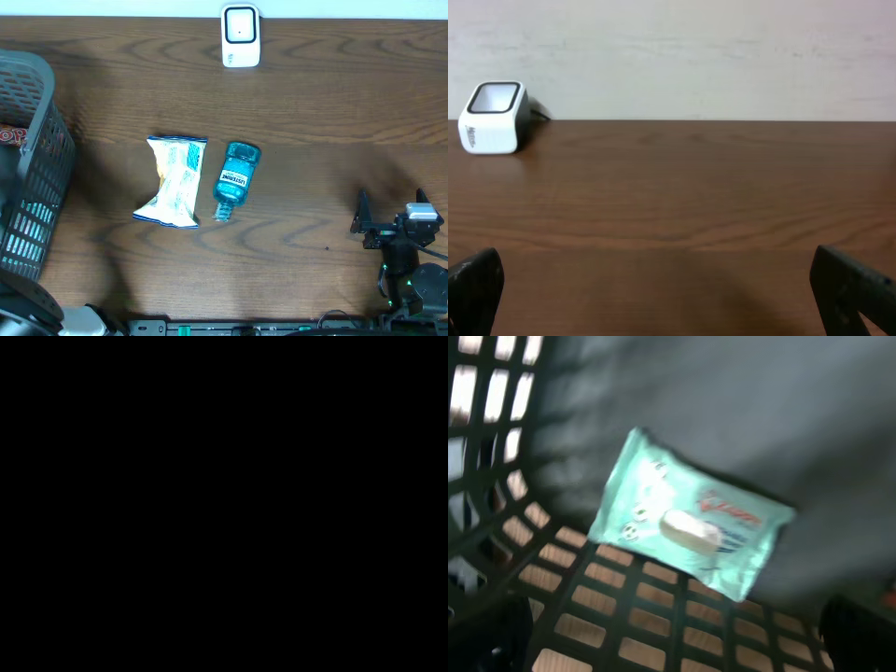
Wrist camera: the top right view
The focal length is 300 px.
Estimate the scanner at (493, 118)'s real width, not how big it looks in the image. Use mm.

110 mm

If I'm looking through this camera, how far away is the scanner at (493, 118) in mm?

457 mm

